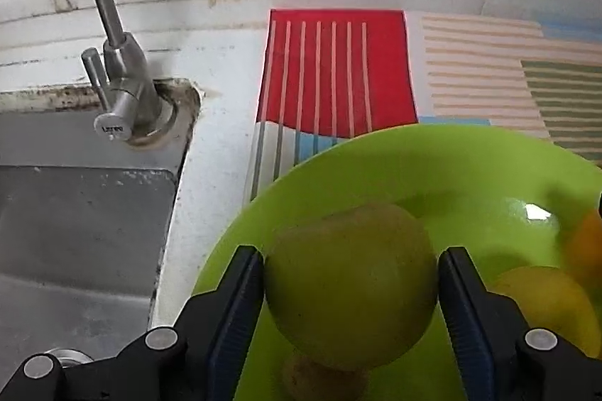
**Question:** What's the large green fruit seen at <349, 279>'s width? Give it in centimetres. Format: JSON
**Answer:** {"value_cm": 4.3}

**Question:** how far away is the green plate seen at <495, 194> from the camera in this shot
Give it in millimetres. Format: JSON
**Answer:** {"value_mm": 194}

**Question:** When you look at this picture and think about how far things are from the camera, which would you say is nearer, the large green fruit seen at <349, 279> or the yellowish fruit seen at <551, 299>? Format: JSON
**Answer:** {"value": "large green fruit"}

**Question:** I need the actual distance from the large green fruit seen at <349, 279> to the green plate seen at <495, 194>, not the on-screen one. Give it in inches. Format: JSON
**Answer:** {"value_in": 4.7}

